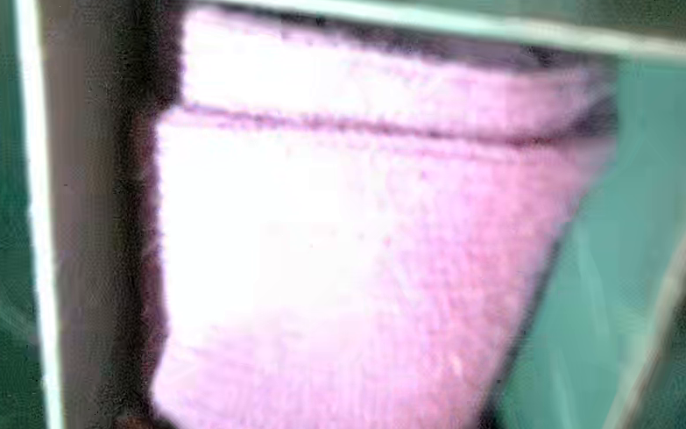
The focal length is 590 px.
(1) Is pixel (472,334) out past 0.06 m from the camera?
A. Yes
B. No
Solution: A
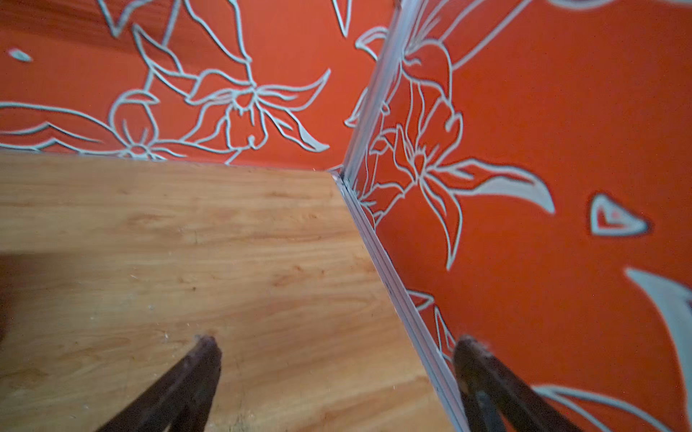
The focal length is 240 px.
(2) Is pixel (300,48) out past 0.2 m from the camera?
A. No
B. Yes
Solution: B
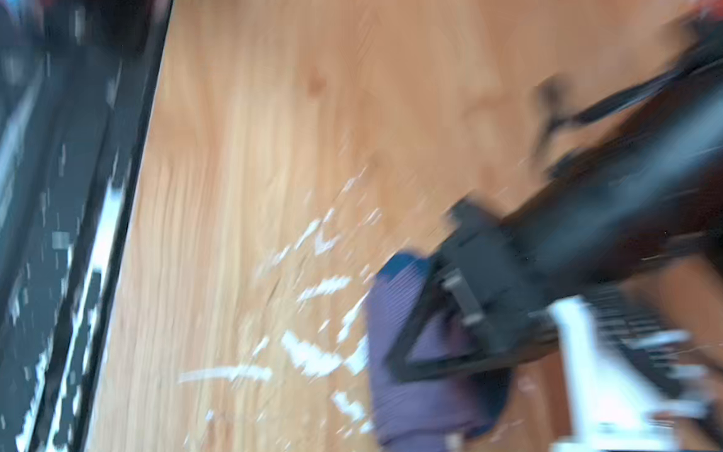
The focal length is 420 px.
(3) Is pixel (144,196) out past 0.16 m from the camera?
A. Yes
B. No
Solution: A
